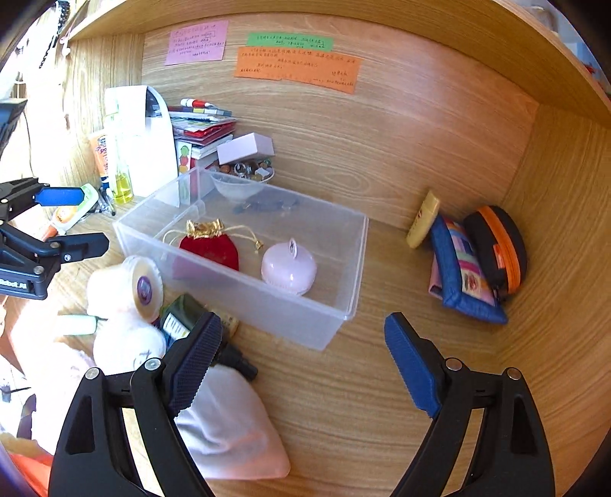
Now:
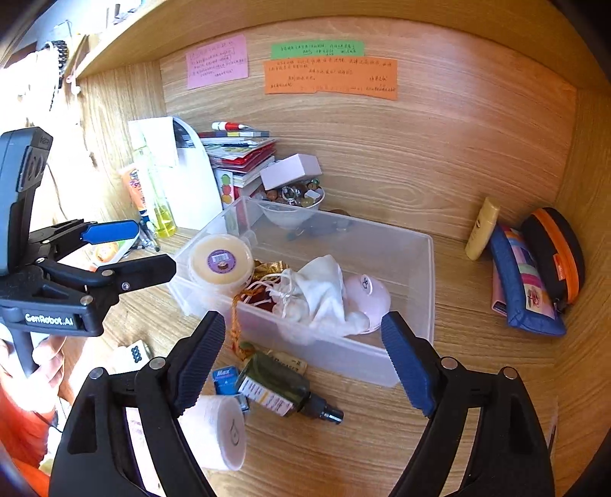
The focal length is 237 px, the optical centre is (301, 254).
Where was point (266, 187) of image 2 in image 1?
[221, 162]
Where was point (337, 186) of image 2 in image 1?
[287, 168]
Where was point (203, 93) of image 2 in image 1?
[178, 70]
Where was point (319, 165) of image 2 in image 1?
[273, 147]
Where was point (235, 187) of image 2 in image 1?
[192, 159]
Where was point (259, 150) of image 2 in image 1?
[219, 126]
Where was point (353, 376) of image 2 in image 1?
[283, 336]
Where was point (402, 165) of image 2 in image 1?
[351, 154]
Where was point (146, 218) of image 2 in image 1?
[106, 185]
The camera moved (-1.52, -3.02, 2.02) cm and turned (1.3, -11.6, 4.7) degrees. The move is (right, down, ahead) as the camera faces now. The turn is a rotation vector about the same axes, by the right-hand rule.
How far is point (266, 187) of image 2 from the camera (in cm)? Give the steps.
Match in image 1: (221, 162)
Lens distortion: too large to triangulate
Depth: about 34.8 cm
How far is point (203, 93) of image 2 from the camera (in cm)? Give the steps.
Match in image 1: (178, 70)
Lens distortion: too large to triangulate
Depth: about 34.9 cm
